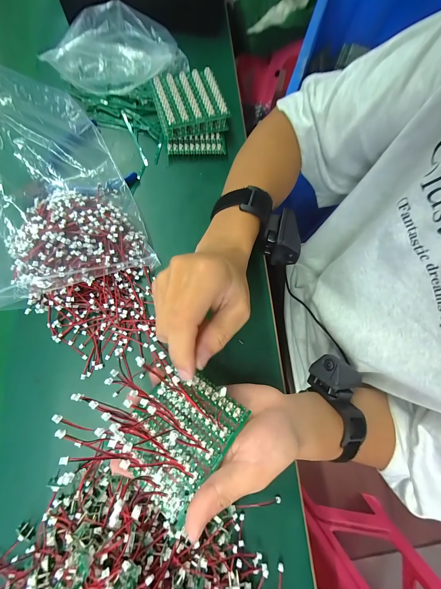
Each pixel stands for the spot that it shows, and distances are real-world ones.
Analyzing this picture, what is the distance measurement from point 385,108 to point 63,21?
497 millimetres

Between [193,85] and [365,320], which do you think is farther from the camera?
[193,85]

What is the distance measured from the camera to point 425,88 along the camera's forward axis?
0.193m

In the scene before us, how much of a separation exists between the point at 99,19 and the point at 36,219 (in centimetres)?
28.3

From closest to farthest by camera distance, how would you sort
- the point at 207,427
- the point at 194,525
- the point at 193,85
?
the point at 194,525 → the point at 207,427 → the point at 193,85

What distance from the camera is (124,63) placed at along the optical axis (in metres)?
0.337

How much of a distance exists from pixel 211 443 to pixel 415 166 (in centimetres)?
31.3

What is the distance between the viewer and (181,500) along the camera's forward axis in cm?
16.2

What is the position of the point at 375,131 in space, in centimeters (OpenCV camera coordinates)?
(14.8, -15.5, 22.7)

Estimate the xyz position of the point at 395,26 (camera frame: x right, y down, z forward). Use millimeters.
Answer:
(518, -793, 706)

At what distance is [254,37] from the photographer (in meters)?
0.863

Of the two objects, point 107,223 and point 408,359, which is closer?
point 408,359

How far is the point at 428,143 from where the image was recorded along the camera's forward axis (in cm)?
21.3

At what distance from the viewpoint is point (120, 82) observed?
34.5cm

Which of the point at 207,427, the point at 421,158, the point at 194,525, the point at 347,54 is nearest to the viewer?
the point at 194,525

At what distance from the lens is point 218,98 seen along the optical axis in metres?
0.323

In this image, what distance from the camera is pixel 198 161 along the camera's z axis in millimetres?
332

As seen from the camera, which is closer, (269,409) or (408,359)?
(269,409)

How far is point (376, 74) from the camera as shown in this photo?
0.216 meters

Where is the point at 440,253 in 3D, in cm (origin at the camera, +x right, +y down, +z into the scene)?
(19.3, -3.6, 21.0)

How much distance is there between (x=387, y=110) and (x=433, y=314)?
188 millimetres

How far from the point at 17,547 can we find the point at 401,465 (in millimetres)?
380

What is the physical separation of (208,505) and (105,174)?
13.95 inches
